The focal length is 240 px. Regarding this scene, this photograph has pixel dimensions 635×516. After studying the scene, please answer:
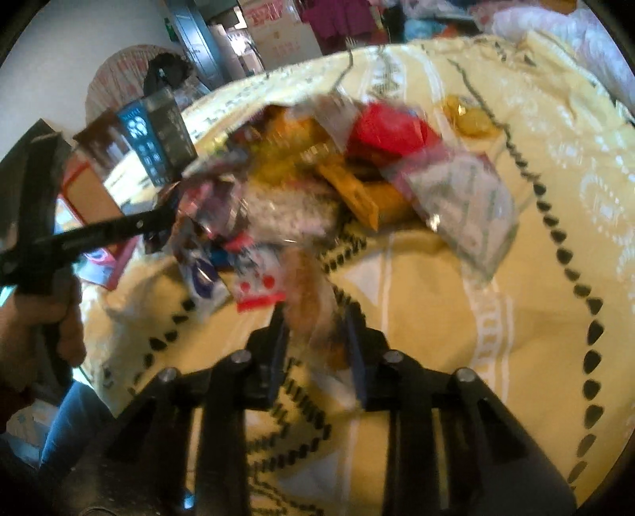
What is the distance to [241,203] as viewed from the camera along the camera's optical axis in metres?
0.19

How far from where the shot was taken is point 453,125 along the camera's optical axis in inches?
10.22

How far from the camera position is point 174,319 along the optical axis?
7.45 inches

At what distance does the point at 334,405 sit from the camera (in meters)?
0.11

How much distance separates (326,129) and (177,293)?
201 millimetres

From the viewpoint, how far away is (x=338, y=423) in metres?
0.11

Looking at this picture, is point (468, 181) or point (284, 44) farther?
point (284, 44)

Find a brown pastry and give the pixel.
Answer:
(314,306)

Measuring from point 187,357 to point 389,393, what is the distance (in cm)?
15.9

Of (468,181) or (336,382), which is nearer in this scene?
(336,382)

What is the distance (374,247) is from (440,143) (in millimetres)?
111

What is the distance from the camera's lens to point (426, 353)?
0.390 feet

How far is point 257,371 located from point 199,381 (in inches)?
0.82

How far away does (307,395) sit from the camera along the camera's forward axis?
0.12 metres

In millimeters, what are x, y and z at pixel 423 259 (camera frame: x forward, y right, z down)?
(160, 78, 5)

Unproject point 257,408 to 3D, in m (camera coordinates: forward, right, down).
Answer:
(0.064, -0.017, 0.049)

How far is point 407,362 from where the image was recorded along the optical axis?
0.238 ft

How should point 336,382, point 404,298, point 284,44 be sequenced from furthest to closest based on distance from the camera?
point 284,44 → point 404,298 → point 336,382
